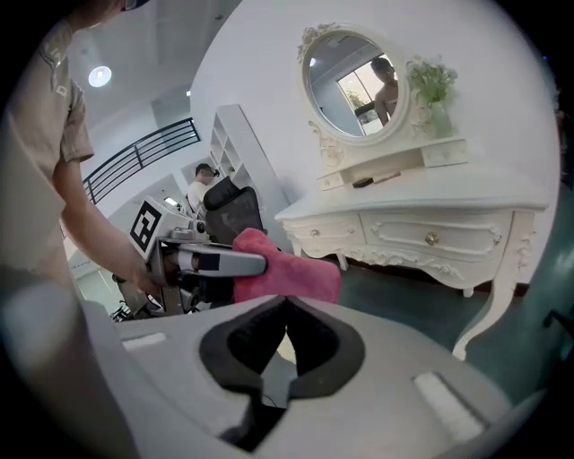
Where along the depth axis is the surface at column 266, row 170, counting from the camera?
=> From where the picture was taken, the surface at column 266, row 170 is about 130.5 cm away.
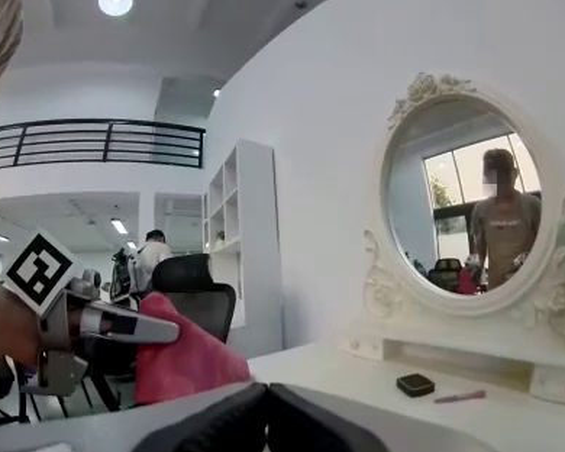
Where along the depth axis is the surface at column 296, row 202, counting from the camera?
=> From where the picture was taken, the surface at column 296, row 202 is about 125.0 cm away.
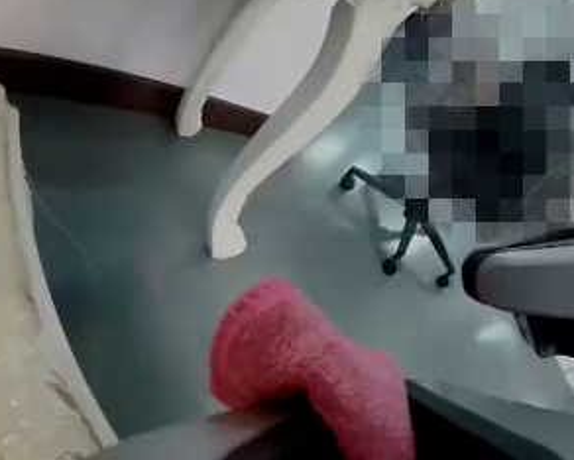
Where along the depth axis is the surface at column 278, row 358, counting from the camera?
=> From where the picture was taken, the surface at column 278, row 358 is about 7.5 cm away.
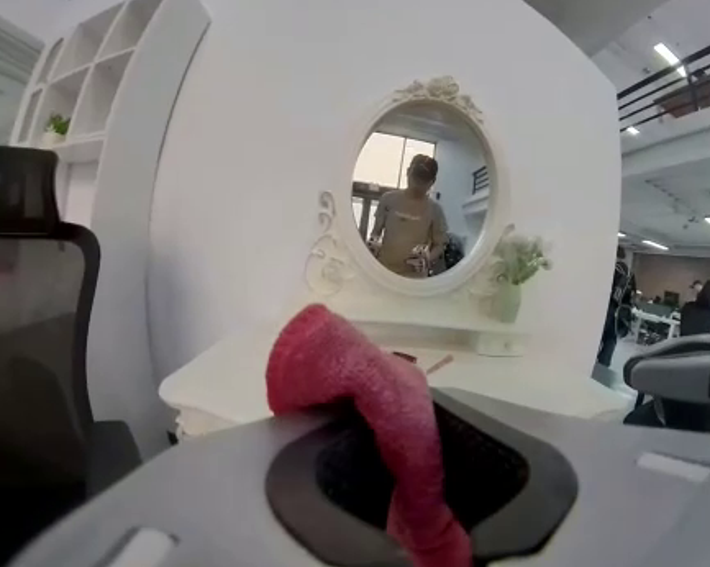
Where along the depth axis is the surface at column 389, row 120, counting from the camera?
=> From where the picture was taken, the surface at column 389, row 120 is about 70.2 cm away.
